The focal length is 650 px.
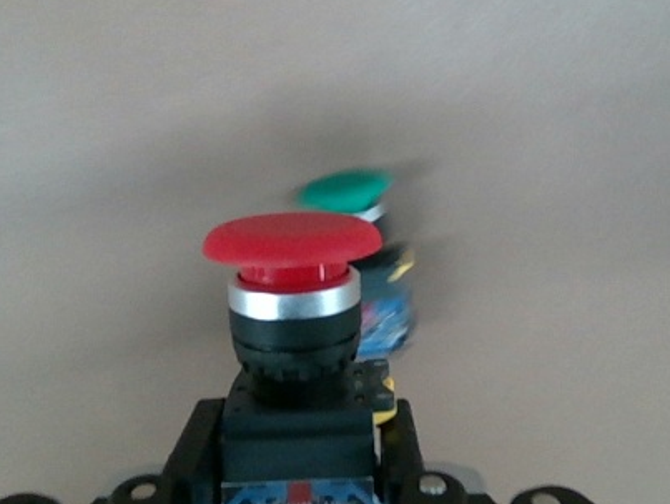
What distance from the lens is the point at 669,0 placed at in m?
0.259

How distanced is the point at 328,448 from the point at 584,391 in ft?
0.709

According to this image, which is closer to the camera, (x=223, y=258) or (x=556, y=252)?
(x=223, y=258)

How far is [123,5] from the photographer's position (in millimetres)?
280

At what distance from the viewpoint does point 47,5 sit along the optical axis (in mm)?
283

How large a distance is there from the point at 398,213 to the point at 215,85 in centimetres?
10.2

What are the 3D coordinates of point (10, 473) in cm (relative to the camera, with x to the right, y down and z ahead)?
(-17.7, 12.0, 36.3)

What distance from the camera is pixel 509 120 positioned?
0.280 m

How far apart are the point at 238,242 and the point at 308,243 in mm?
16

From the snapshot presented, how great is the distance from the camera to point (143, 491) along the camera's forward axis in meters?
0.120

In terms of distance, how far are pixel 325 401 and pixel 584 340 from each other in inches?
7.96

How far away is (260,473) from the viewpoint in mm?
143

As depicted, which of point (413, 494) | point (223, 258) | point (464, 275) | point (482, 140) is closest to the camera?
point (413, 494)

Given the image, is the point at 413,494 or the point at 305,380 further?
the point at 305,380

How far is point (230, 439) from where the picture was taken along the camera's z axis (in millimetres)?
142

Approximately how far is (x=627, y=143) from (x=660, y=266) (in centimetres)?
6.1

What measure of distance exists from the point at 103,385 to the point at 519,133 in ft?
0.796

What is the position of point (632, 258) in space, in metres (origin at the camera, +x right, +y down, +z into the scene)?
(0.137, 0.003, 0.294)

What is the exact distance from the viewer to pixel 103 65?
0.948 feet

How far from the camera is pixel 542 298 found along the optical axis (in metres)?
0.304

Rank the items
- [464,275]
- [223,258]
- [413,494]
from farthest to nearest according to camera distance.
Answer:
1. [464,275]
2. [223,258]
3. [413,494]

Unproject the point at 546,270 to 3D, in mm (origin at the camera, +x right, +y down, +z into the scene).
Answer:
(98, 8, 300)

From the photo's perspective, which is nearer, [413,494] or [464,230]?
[413,494]
